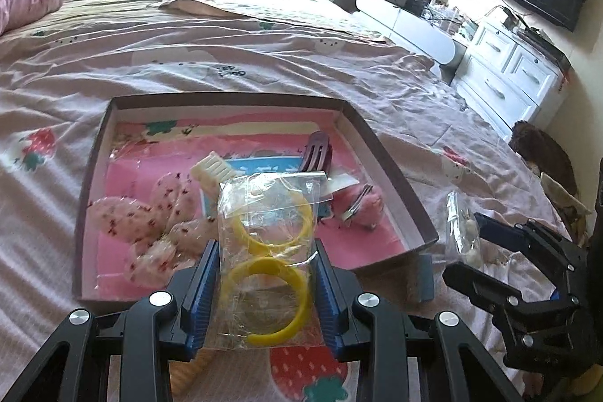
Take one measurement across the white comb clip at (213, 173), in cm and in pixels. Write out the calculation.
Actual span ≈ 2.9 cm
Edges: (201, 187), (225, 161)
Span in pixels = √((225 - 201)² + (187 - 161)²) = 35 px
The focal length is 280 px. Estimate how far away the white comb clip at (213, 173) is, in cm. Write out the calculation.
Distance = focal length · actual span / span in pixels = 280 · 2.9 / 35 = 23.2 cm
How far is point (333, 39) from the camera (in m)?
0.59
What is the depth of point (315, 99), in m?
0.34
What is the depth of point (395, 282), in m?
0.22
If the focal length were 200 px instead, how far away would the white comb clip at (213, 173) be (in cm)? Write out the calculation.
Distance = focal length · actual span / span in pixels = 200 · 2.9 / 35 = 16.6 cm
